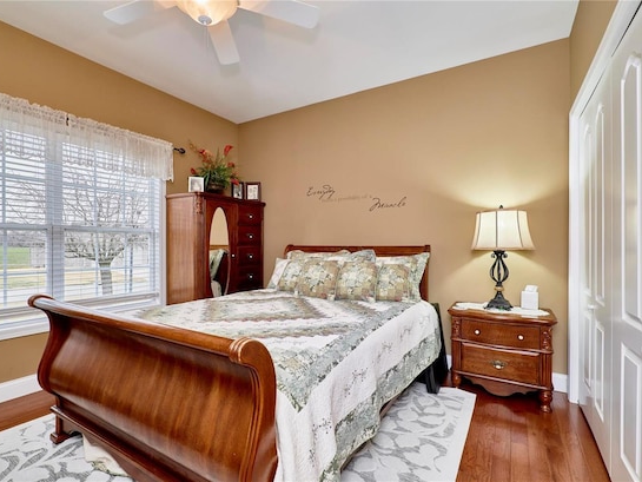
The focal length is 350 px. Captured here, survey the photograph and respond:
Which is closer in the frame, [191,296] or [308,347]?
[308,347]

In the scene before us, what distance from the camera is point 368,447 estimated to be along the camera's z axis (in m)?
1.98

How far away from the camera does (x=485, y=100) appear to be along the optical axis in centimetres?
313

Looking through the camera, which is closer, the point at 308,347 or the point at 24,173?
the point at 308,347

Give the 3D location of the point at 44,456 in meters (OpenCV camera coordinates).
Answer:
(-1.51, 1.17, 1.81)

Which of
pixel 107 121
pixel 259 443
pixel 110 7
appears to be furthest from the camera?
pixel 107 121

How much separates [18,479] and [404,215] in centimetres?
328

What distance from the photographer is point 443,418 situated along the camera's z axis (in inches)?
92.2

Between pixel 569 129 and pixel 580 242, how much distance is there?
2.88 feet

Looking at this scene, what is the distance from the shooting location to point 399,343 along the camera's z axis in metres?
2.25

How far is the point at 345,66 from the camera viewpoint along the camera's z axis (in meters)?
3.18

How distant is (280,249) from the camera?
4238 mm

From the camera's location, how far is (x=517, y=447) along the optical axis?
204 cm

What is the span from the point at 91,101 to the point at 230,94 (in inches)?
52.5

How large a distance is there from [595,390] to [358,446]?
1.50 metres

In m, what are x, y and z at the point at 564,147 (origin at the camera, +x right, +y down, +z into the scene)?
(1.92, -0.74, 2.84)

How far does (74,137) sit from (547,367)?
13.4ft

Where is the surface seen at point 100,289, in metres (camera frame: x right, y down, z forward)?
(-2.07, 0.45, 3.15)

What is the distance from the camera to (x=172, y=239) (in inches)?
144

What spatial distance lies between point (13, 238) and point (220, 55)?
2.12 meters

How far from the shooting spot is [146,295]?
3533mm

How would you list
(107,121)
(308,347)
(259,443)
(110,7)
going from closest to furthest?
(259,443)
(308,347)
(110,7)
(107,121)

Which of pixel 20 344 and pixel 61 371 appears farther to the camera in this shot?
pixel 20 344
